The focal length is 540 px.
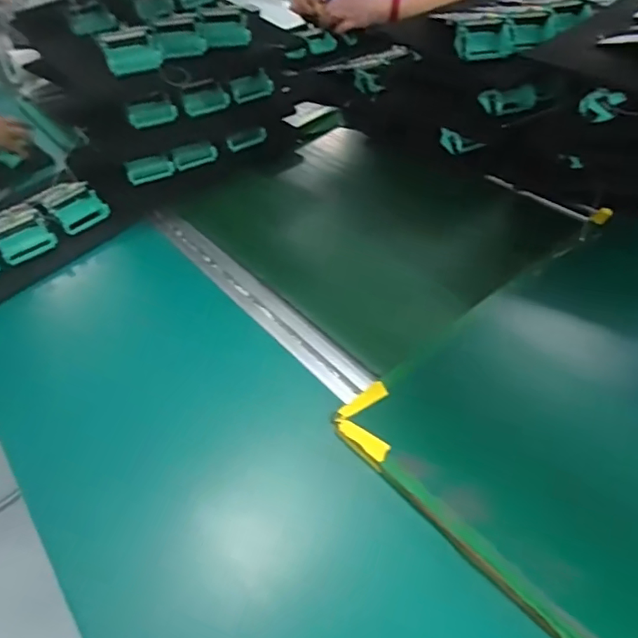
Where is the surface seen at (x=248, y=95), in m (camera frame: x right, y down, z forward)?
(-0.117, -0.371, 0.893)

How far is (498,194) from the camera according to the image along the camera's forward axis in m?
0.83

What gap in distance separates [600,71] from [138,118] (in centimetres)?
65.2

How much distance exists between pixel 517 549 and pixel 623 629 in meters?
0.12

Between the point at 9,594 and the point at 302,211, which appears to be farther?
the point at 9,594

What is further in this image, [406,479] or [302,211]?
[302,211]

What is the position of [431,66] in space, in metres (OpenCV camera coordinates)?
(0.188, -0.423, 0.900)

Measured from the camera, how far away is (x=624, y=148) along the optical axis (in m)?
0.71

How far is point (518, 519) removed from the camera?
0.66 meters

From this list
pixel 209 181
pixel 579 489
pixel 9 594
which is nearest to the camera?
pixel 579 489

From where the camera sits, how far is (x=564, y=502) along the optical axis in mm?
656

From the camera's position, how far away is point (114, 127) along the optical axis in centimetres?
83.7

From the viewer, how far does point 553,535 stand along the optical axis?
2.114 feet

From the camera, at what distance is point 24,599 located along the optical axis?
1313mm

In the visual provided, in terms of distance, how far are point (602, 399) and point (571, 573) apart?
0.680ft

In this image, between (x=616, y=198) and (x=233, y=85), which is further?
(x=233, y=85)

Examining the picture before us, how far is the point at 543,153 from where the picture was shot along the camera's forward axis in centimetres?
78.7

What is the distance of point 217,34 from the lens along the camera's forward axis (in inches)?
32.24

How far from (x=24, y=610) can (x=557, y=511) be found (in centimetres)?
128.6

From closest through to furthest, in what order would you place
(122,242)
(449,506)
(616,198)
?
(449,506)
(616,198)
(122,242)

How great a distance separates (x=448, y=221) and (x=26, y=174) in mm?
812

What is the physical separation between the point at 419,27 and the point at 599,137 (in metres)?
0.40

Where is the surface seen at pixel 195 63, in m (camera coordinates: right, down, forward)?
(-0.185, -0.385, 0.810)
